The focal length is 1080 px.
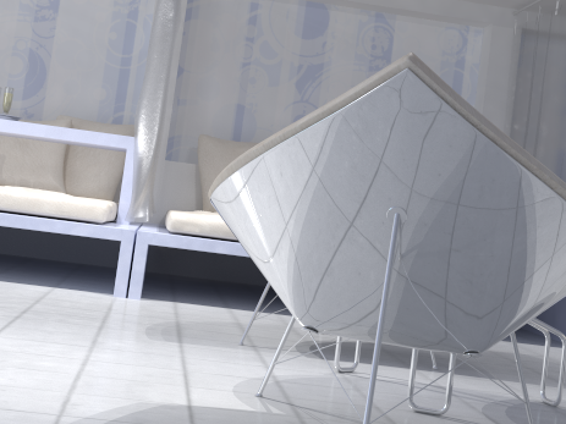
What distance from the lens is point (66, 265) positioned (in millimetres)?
6390

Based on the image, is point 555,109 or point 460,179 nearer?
point 460,179

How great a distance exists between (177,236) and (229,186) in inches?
103

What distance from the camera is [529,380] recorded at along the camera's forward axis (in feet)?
12.1

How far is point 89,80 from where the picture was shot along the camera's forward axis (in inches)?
274

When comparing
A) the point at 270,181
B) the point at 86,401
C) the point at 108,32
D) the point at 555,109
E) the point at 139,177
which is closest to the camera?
the point at 270,181

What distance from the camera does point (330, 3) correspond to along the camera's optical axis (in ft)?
23.2

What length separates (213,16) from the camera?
704 centimetres

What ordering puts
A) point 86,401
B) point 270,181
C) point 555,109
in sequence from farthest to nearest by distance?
point 555,109 → point 86,401 → point 270,181

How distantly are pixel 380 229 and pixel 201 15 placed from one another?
518 centimetres

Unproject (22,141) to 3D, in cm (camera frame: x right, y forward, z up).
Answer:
(-157, 655, 43)

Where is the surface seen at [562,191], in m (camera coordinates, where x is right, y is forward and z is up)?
(0.52, 2.02, 0.04)

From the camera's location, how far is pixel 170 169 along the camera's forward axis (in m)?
6.82

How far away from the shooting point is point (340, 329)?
7.30ft

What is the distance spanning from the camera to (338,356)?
3251mm

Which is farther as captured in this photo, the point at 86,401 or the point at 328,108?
the point at 86,401

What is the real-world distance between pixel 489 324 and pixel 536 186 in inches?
12.4

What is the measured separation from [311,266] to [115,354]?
3.42ft

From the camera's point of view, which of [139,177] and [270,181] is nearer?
[270,181]

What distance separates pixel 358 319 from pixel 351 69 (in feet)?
16.7

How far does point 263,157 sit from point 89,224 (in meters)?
2.78

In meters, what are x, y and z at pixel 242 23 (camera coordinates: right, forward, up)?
(-0.27, 7.06, 1.24)

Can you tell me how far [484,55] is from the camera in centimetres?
714
